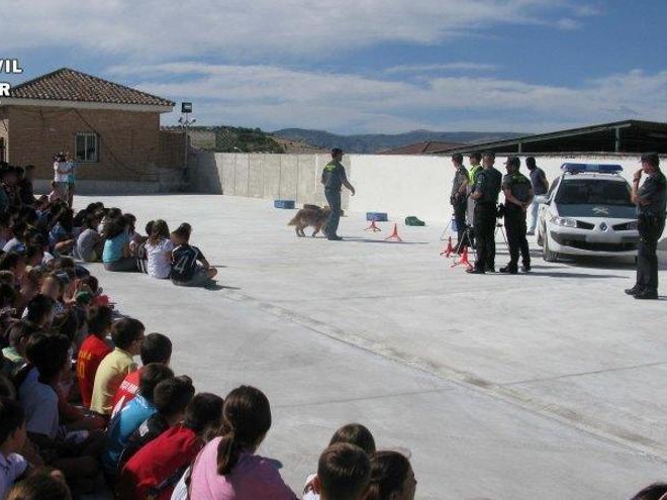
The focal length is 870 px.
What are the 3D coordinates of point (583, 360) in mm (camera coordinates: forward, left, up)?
(8997, -2559, -1129)

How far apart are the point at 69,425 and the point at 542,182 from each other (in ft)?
46.9

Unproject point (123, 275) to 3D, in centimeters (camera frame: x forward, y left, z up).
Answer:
(1325, 324, -39)

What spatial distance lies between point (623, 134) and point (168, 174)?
21.6 metres

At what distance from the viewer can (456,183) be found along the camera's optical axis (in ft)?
56.9

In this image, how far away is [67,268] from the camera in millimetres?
9011

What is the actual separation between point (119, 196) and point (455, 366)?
29065mm

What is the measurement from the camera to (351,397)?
748 centimetres

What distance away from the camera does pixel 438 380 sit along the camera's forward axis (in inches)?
321

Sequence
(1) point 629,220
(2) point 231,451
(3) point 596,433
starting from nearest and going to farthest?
(2) point 231,451 < (3) point 596,433 < (1) point 629,220

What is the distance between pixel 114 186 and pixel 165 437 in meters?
35.9

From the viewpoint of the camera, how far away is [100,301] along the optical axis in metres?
8.83

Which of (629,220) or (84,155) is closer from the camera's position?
(629,220)

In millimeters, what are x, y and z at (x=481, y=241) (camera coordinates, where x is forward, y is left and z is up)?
(14277, -2416, 132)

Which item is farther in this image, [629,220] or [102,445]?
[629,220]

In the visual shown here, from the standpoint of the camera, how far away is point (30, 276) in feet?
26.0

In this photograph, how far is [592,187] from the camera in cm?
1699

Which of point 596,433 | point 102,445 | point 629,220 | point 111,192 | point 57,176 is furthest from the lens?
point 111,192

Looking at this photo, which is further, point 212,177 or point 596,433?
point 212,177

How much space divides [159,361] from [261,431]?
1.98 meters

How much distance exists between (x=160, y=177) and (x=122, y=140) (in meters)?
2.47

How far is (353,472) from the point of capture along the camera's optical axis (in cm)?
330

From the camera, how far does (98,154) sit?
39.7 meters
